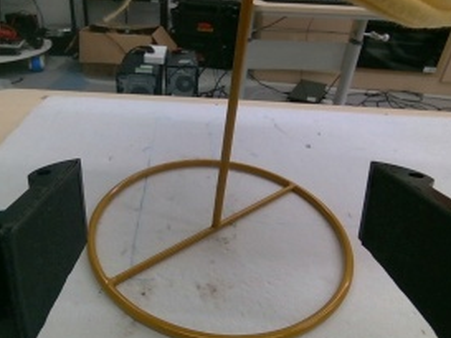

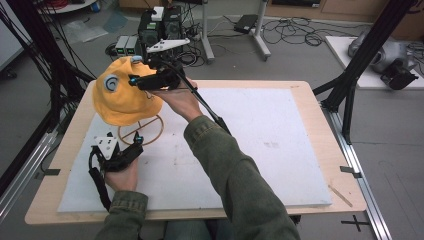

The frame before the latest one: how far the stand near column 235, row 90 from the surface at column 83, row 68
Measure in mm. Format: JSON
{"result_mm": 2711}
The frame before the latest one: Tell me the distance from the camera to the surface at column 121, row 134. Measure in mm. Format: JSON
{"result_mm": 335}
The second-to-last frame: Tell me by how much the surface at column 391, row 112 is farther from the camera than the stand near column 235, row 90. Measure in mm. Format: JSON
{"result_mm": 273}
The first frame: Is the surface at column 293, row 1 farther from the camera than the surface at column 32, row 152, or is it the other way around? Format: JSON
{"result": "surface at column 293, row 1"}
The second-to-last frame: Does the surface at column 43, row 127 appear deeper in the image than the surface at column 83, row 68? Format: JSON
{"result": false}
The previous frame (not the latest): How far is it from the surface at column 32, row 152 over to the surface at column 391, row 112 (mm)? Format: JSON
{"result_mm": 402}
